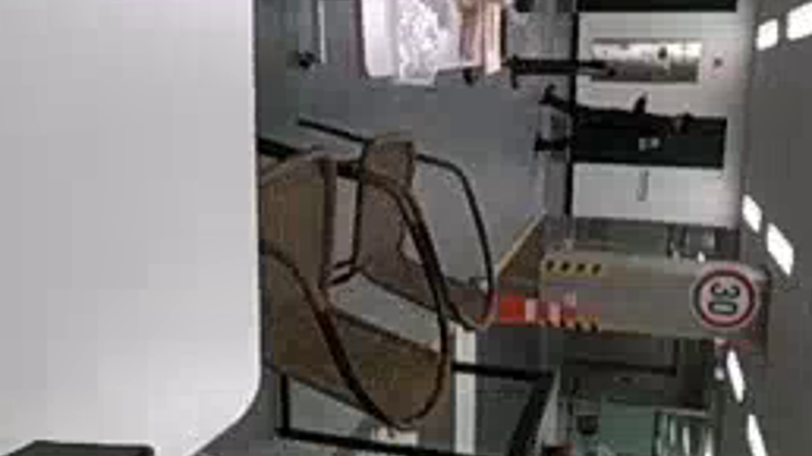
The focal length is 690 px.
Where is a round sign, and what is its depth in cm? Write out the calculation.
Pixel: (725, 287)
Endpoints: (693, 298), (756, 298)
Apparent span = 756 - 693 = 63 px
Actual span ~ 41.9 cm
Depth = focal length * actual span / apparent span = 690 * 41.9 / 63 = 458.9 cm
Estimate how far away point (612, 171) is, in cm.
923.9
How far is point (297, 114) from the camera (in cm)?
236.0
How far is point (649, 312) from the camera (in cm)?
640.0
